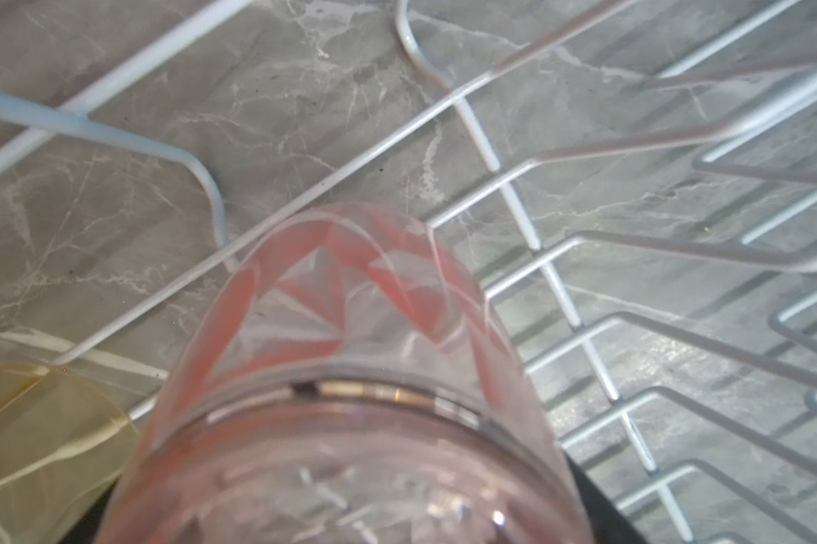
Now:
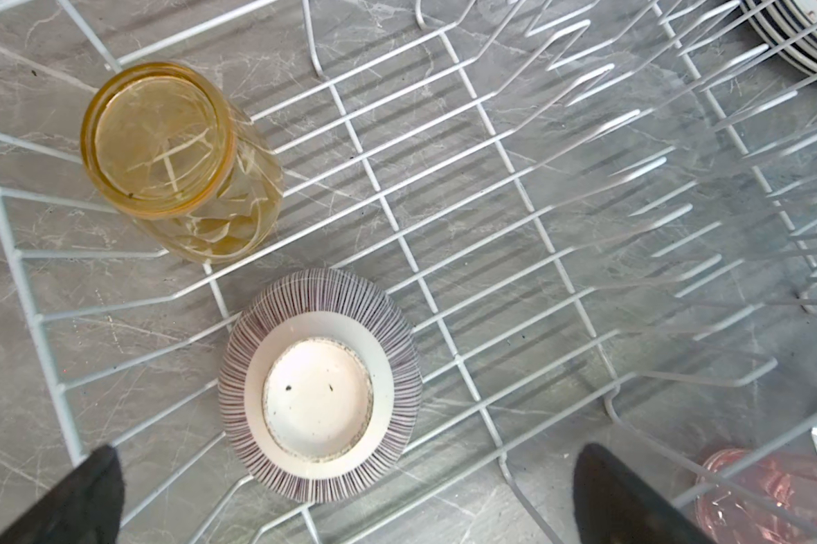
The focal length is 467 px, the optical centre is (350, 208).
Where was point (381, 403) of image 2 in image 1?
out of view
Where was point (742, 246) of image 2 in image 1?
out of view
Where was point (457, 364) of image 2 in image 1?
out of view
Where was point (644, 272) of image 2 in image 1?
out of view
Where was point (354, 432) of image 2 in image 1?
out of view
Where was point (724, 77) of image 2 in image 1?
out of view
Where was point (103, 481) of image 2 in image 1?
on the gripper
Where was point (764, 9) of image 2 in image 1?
out of view
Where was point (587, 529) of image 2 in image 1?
on the gripper
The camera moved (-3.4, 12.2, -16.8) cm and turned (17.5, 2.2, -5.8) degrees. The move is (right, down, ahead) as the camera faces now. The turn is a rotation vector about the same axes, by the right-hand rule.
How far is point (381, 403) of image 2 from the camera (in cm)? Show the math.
Match in image 1: out of view, so can't triangulate
Estimated depth ≈ 21.5 cm
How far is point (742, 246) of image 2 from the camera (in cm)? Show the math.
Match in image 1: out of view, so can't triangulate
Estimated depth ≈ 31.2 cm
